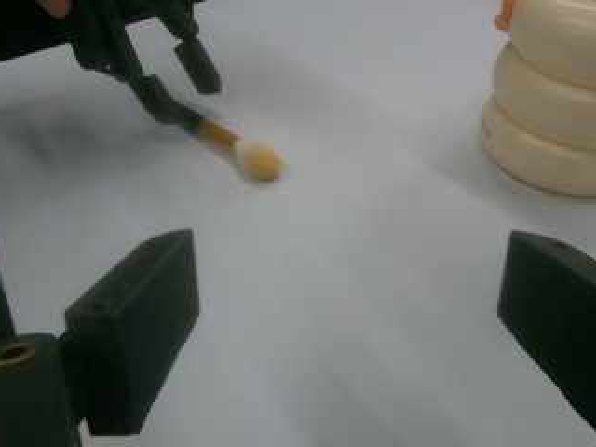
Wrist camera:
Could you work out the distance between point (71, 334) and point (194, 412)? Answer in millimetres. I'd say 120 mm.
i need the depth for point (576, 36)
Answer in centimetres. Roughly 17.4 cm from the viewpoint.
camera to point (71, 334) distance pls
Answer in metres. I'd estimate 0.066 m.
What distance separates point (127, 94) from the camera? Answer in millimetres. It's about 357 mm away.
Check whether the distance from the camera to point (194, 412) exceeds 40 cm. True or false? false
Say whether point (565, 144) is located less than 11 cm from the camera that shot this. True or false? false
